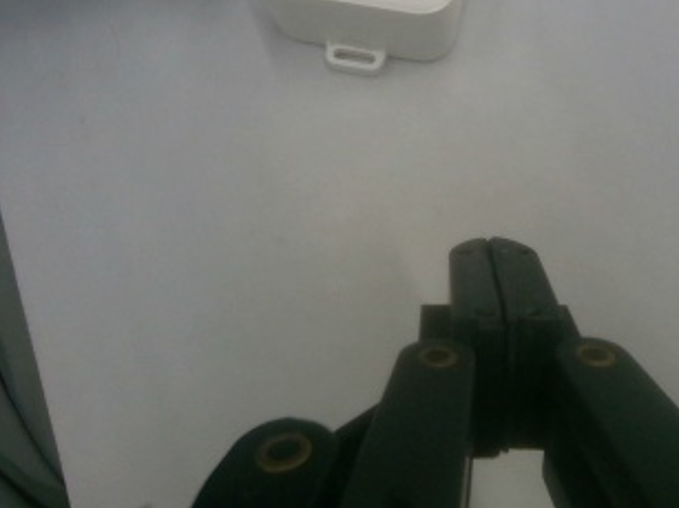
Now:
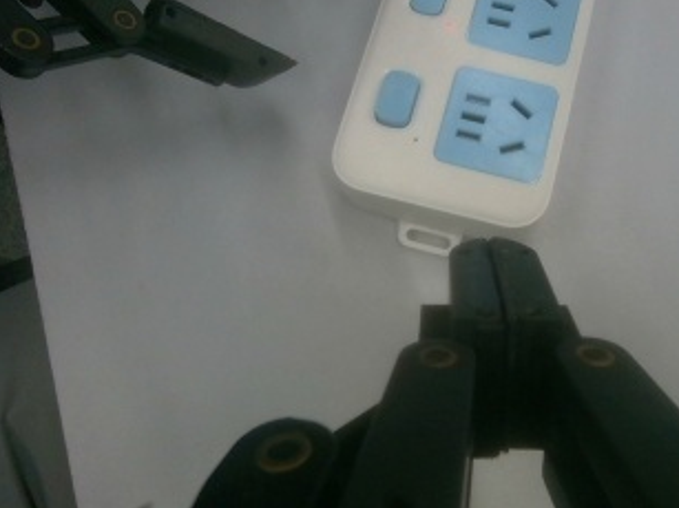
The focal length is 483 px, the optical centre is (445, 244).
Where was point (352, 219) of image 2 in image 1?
[285, 51]
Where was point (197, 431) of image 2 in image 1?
[143, 248]
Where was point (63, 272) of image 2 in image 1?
[5, 115]
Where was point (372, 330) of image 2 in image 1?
[308, 147]
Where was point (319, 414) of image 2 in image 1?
[260, 224]
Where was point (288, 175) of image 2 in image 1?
[222, 17]
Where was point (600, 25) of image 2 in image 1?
out of view
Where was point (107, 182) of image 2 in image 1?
[46, 32]
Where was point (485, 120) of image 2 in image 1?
out of view
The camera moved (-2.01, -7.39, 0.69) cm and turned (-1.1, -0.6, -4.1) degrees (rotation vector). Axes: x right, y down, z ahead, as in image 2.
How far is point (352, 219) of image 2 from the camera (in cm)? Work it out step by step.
Same point in image 1: (285, 51)
Lens distortion: small
With the camera's turn undone = (285, 51) rotated by (1.1, 0.6, 4.1) degrees = (304, 30)
Parallax in y = 30 - 219 = -189 px
Pixels from centre = 30 - 244 = -214 px
Depth = (focal length · move down - pixels from centre · move ahead) / parallax = (483 · (-7.39) - (-214) · 0.69) / (-189) = (-3569.37 - (-147.66)) / (-189) = -3421.71 / (-189) = 18.1 cm
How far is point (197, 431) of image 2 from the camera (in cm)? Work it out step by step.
Same point in image 1: (143, 248)
Lens distortion: small
With the camera's turn undone = (143, 248) rotated by (1.1, 0.6, 4.1) degrees = (151, 217)
Parallax in y = 217 - 431 = -214 px
Pixels from centre = 217 - 244 = -27 px
Depth = (focal length · move down - pixels from centre · move ahead) / parallax = (483 · (-7.39) - (-27) · 0.69) / (-214) = (-3569.37 - (-18.63)) / (-214) = -3550.74 / (-214) = 16.6 cm
